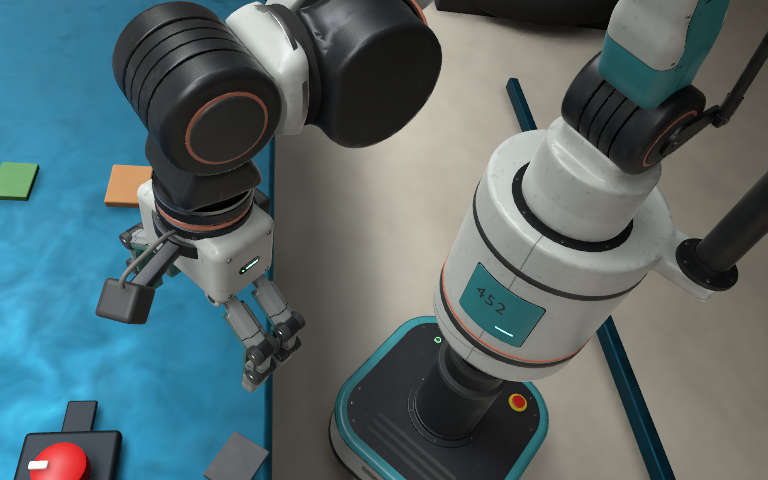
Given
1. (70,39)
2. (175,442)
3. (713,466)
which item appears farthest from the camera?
(713,466)

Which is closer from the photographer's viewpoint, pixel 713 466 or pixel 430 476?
pixel 430 476

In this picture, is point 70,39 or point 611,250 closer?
point 611,250

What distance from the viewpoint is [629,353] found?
77.49 inches

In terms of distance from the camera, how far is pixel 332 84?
0.336m

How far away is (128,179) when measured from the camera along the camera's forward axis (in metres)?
0.926

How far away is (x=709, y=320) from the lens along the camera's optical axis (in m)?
2.123

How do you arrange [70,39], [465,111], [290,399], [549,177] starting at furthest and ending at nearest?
[465,111]
[290,399]
[70,39]
[549,177]

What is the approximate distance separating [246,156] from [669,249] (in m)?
0.721

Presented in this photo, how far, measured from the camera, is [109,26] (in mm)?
1177

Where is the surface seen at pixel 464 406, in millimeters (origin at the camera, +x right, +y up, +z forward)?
(175, -361, 1310)

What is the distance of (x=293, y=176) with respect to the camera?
219.5 cm

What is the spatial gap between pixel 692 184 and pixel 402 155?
127.9cm

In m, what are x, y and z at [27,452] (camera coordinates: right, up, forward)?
(-0.385, -0.229, 0.652)

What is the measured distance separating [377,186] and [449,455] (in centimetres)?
109.1

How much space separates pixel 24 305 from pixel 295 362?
1.011 m

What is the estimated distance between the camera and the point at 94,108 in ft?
3.371

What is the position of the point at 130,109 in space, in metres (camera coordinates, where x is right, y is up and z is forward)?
(-0.438, 0.225, 1.042)

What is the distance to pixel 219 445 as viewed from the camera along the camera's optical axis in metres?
0.713

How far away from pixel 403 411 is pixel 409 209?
89.3cm

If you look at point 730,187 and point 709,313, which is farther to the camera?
point 730,187

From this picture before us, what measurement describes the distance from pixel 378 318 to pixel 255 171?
60.50 inches

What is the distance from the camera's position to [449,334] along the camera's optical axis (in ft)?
3.556
